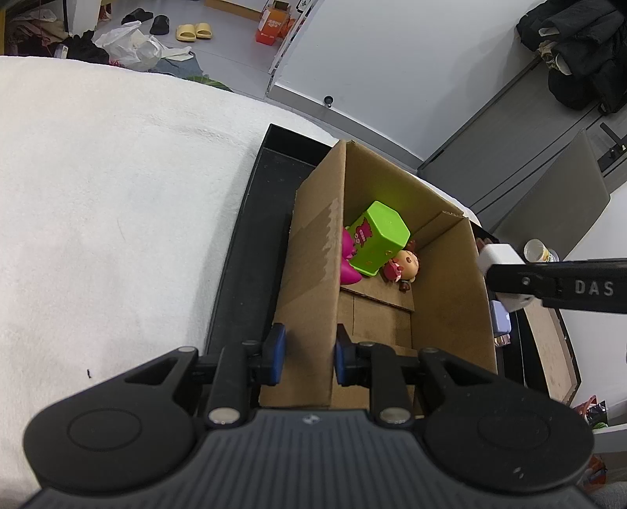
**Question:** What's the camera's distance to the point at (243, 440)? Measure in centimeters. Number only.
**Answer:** 5.1

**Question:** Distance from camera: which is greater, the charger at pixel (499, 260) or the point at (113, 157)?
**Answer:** point at (113, 157)

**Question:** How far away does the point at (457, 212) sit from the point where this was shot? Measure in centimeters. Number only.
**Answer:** 26.8

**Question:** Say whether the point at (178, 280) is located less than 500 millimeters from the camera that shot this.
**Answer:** yes

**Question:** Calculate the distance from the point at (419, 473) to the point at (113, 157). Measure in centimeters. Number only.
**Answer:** 31.8

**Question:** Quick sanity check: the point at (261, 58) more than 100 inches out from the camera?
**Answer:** no

